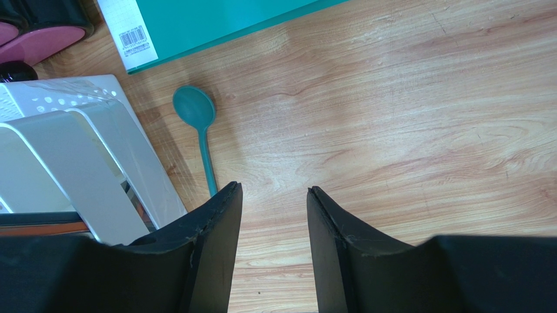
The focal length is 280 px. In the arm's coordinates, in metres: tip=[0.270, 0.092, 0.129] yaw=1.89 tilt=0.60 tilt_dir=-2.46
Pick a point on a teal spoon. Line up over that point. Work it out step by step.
Teal spoon: pixel (194, 107)
Where the gripper would land: (306, 134)
Offset right in the picture: about -0.105 m
Offset up in the picture: about 0.024 m
Picture right, in the arm's axes = (cos(yaw), sin(yaw)) = (cos(1.89), sin(1.89)) = (-0.314, 0.949)
Picture up, in the arm's axes = (-sin(yaw), cos(yaw)) = (-0.949, -0.314)
Move = offset right * picture right + offset up * picture up = -0.105 * (-0.314, 0.949) + 0.024 * (-0.949, -0.314) = (0.010, -0.107) m
Target = tip + move = (0.270, 0.092) + (0.010, -0.107) = (0.280, -0.015) m
Length of the move = sqrt(0.010^2 + (-0.107)^2) = 0.107 m
Already lined up (within 0.02 m)? 0.107 >= 0.02, so no
